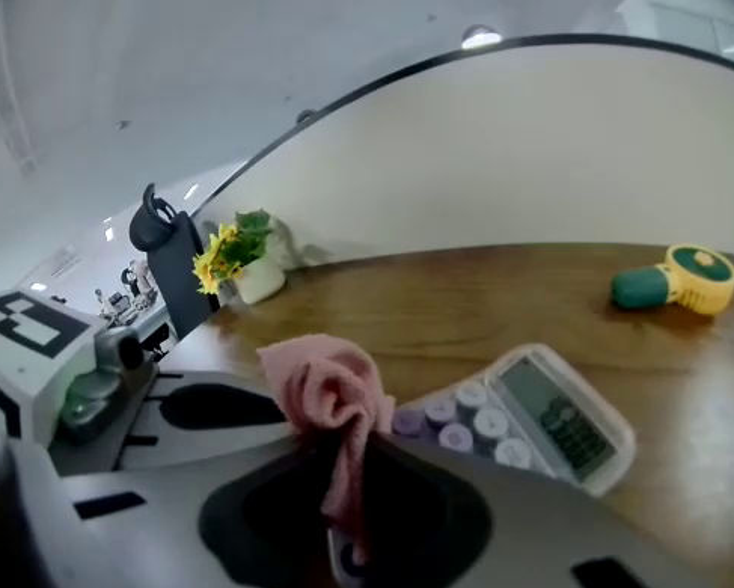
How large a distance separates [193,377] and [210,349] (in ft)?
0.96

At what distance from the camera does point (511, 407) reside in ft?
0.34

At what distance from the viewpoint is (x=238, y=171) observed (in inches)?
18.52

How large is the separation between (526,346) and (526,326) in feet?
0.08

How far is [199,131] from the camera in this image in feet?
9.51

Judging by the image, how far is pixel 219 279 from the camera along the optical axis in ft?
1.35

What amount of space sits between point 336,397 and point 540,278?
9.98 inches

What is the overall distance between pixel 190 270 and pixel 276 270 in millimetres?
377

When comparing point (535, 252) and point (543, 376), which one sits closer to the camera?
point (543, 376)

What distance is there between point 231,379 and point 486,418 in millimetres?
161

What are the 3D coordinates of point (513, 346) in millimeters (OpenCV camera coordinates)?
(120, 40, 166)

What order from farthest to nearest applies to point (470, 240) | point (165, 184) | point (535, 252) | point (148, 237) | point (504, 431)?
point (165, 184) → point (148, 237) → point (470, 240) → point (535, 252) → point (504, 431)

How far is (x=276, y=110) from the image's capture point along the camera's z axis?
376.2 centimetres

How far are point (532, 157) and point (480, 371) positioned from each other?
0.28 m

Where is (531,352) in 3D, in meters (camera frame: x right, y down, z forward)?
(0.106, 0.035, 0.125)

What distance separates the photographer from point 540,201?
25.9 centimetres

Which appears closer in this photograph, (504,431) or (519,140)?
(504,431)

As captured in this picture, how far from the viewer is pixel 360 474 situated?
0.289ft

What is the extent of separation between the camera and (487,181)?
0.923 feet

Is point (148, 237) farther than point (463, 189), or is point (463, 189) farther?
point (148, 237)

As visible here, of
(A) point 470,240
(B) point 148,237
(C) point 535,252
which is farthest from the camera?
(B) point 148,237

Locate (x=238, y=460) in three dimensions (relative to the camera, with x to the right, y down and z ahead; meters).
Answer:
(-0.043, 0.055, 0.058)

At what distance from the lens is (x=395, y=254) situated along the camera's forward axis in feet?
1.34
